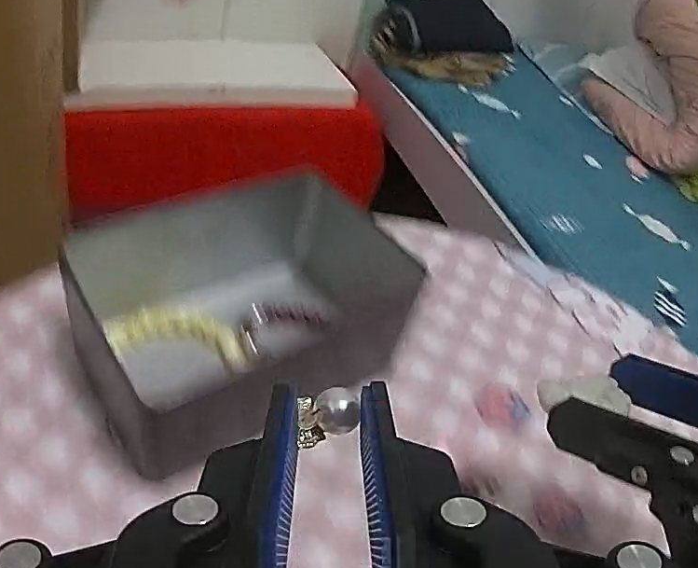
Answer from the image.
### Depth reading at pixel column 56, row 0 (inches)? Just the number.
30.5

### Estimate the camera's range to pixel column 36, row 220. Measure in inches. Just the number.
31.6

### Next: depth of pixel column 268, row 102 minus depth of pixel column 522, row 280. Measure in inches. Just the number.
34.2

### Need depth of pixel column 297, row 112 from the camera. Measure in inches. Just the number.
49.6

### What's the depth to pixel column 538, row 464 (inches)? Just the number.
10.9

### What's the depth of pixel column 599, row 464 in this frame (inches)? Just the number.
6.0

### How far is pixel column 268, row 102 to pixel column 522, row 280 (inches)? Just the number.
39.6

